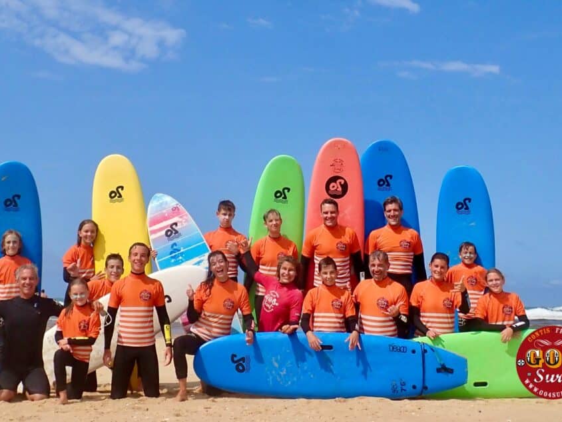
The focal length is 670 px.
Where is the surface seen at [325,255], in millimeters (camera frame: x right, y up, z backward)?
(336, -339, -5072)

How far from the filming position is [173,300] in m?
5.15

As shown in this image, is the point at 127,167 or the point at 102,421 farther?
the point at 127,167

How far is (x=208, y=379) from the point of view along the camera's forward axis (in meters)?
4.49

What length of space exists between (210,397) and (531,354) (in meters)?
2.23

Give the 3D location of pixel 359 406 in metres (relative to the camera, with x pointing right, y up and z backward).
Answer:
(0.48, -1.20, -4.11)

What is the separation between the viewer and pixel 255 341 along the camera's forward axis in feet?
14.8

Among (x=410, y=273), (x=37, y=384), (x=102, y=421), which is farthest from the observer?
(x=410, y=273)

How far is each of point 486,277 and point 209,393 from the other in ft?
7.21

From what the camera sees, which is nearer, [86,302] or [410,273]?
[86,302]

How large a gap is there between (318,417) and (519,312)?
5.76 ft

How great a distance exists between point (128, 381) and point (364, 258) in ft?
6.96

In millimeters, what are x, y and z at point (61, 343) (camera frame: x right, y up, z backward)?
(-1395, -839, -4211)

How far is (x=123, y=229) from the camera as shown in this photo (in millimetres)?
5736

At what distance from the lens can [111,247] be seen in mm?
5625

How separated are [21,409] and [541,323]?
1681cm

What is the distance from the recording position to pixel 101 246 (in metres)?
5.63

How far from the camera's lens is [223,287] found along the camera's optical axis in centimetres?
441

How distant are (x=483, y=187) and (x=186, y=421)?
3.61 metres

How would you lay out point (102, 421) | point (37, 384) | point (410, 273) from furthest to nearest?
1. point (410, 273)
2. point (37, 384)
3. point (102, 421)

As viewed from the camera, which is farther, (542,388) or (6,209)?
(6,209)

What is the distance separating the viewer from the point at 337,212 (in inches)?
203

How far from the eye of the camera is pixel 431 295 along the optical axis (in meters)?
4.57
